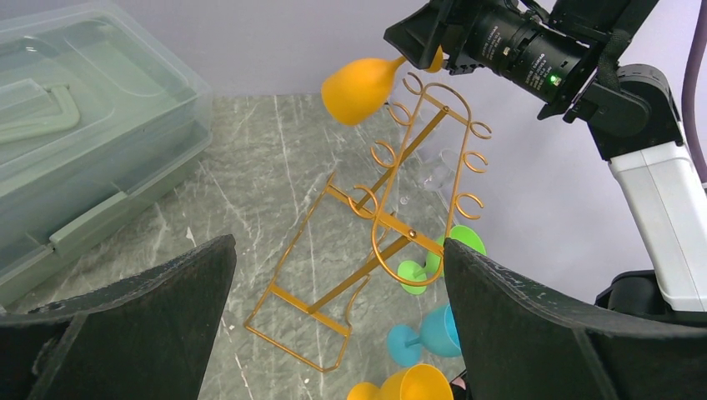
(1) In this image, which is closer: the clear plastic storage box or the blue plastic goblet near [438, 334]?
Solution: Of the clear plastic storage box and the blue plastic goblet near [438, 334], the shallower in depth is the clear plastic storage box.
